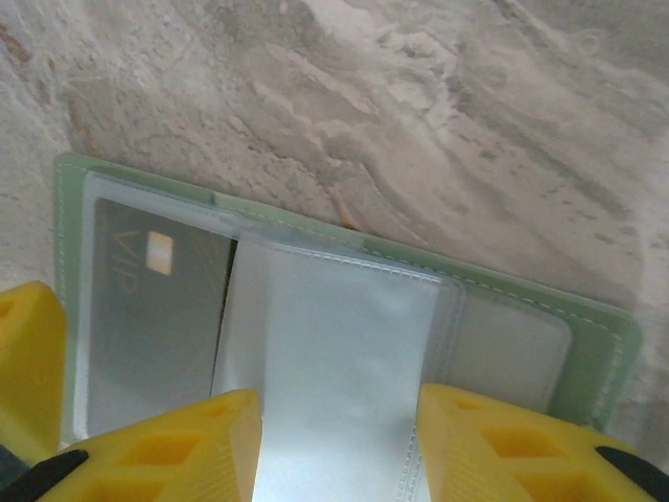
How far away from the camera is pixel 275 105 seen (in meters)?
0.103

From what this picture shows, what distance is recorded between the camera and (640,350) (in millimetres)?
79

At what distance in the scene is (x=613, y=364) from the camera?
0.266ft

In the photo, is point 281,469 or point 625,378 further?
point 281,469

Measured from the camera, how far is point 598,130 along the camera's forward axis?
0.252 feet

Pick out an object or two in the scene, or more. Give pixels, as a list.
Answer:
- clear sleeve leaf (324, 345)

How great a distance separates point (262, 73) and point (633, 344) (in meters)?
0.103

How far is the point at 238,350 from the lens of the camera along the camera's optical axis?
11.1cm

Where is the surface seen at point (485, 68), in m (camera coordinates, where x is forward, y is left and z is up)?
(0.083, -0.031, 0.037)

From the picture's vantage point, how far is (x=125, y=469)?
6.0cm

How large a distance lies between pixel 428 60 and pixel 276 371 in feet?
0.275

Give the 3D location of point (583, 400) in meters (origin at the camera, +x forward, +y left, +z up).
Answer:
(0.084, -0.051, -0.031)

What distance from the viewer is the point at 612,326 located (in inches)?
3.17

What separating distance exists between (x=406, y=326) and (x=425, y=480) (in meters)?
0.040

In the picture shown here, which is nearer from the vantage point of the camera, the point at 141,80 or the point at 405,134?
the point at 405,134

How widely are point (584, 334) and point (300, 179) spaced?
72 mm

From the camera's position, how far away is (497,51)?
81 mm
